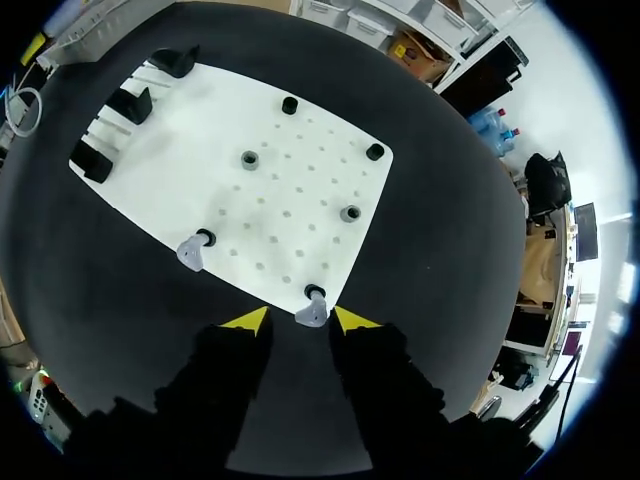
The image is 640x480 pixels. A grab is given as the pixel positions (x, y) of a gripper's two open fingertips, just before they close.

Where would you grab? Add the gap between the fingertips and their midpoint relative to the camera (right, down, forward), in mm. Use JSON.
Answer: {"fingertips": [[176, 242], [227, 255]], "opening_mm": 37, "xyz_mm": [-68, 10, 122]}

